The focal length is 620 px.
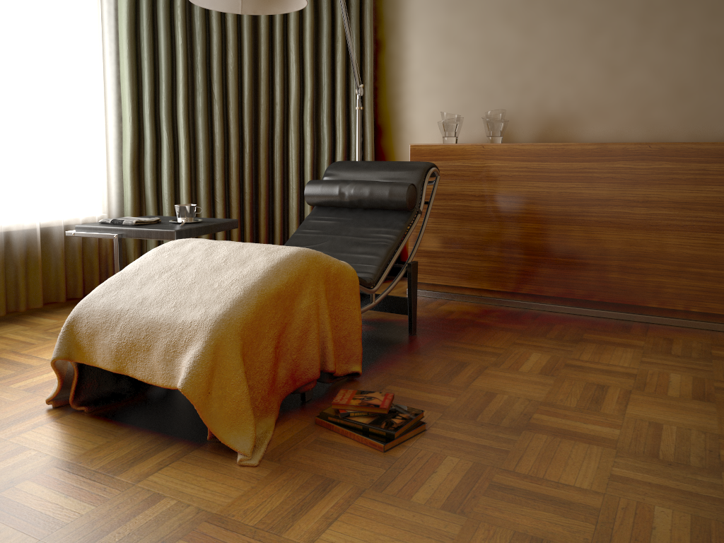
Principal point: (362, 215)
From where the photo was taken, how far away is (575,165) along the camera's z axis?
3217 millimetres

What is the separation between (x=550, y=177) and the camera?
10.8ft

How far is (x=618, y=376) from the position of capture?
236cm

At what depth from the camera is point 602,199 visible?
317cm

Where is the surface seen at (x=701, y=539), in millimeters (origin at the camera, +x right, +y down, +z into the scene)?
(734, 701, 1350)

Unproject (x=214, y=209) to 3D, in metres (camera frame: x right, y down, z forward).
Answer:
(-0.89, -0.03, 3.77)

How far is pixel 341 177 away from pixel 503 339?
3.68ft

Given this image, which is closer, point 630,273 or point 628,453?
point 628,453

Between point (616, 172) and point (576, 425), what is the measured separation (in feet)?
5.27

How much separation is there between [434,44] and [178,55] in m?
1.58

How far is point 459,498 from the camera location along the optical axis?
4.96 ft

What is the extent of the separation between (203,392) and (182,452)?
21 centimetres

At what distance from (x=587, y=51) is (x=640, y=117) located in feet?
1.57

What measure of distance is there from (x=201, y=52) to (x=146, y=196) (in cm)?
90

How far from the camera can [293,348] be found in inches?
78.8

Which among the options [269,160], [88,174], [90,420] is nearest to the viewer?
[90,420]

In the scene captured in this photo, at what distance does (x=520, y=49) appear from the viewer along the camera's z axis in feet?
12.3

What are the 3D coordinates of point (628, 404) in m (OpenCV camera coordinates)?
(0.89, 0.63, 2.09)

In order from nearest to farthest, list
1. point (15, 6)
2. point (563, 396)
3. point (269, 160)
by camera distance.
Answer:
point (563, 396) < point (15, 6) < point (269, 160)

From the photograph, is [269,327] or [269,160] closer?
[269,327]

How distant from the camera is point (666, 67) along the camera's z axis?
338 cm

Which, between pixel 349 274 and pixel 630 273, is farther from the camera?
pixel 630 273

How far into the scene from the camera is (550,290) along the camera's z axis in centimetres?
333
